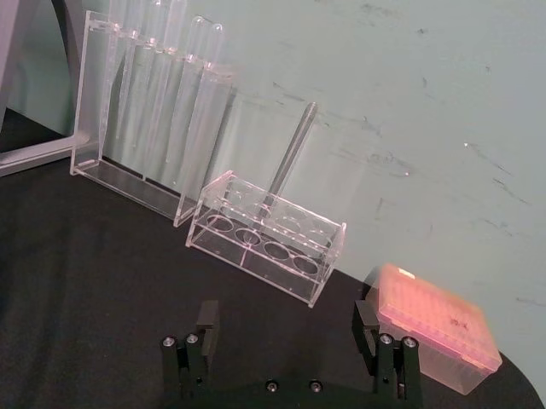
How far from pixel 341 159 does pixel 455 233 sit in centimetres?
15.4

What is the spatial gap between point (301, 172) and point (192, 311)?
0.665 ft

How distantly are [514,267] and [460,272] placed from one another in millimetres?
55

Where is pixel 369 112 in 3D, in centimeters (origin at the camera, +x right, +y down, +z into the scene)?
(10.6, -10.0, 35.9)

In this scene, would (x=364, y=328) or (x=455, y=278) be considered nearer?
(x=364, y=328)

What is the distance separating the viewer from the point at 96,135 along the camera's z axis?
41.9cm

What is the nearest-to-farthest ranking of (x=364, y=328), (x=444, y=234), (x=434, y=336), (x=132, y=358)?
1. (x=364, y=328)
2. (x=132, y=358)
3. (x=434, y=336)
4. (x=444, y=234)

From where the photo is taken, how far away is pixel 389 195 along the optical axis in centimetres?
38.6

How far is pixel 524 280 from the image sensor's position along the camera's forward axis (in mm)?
378

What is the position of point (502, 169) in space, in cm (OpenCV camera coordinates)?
(23.9, -3.6, 34.3)

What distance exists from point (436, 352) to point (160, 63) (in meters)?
0.431

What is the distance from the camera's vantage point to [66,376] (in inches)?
8.64

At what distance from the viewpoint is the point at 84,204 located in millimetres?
370

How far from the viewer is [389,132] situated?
0.361 m

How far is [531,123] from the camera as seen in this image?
12.65 inches

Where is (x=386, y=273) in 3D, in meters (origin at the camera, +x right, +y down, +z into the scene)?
(0.131, 0.079, 0.382)

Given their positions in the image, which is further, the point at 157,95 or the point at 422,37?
the point at 157,95

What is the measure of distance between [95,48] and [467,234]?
45.8cm

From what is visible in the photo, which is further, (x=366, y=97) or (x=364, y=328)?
(x=366, y=97)

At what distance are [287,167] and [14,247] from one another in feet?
0.931

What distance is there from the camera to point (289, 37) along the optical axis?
355 millimetres

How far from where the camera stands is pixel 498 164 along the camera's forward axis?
0.342 meters

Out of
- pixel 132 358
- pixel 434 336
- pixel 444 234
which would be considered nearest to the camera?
pixel 132 358
